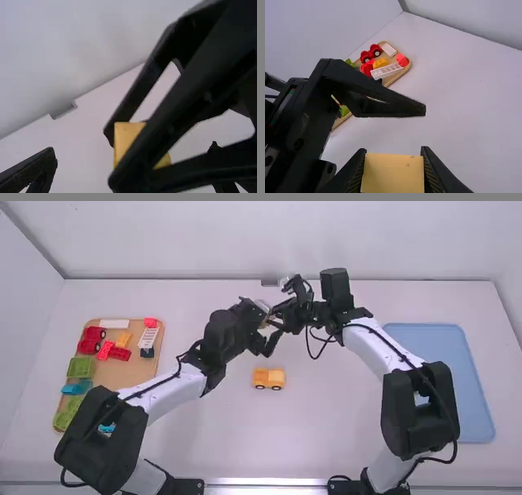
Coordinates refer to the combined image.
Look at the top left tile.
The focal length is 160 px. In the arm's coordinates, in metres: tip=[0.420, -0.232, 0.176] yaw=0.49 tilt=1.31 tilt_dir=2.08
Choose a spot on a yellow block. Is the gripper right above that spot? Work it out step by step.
Yellow block: at (124, 139)
Going straight down, the gripper lands at: (132, 155)
Offset right in the image: about -0.003 m
Offset up in the image: about -0.003 m
Image right, in the arm's axes = (cos(yaw), sin(yaw)) = (cos(0.49), sin(0.49)) = (0.882, 0.471)
Image up, in the arm's axes = (-sin(yaw), cos(yaw)) = (-0.471, 0.882)
Move = offset right * image right + offset up * image up = -0.003 * (0.882, 0.471) + (-0.003) * (-0.471, 0.882) = (-0.001, -0.004) m
Target = tip + move = (0.420, -0.232) + (-0.001, -0.004) = (0.419, -0.236) m
Distance to move = sqrt((-0.001)^2 + (-0.004)^2) = 0.004 m
Lined up (within 0.02 m)? 0.004 < 0.02, so yes
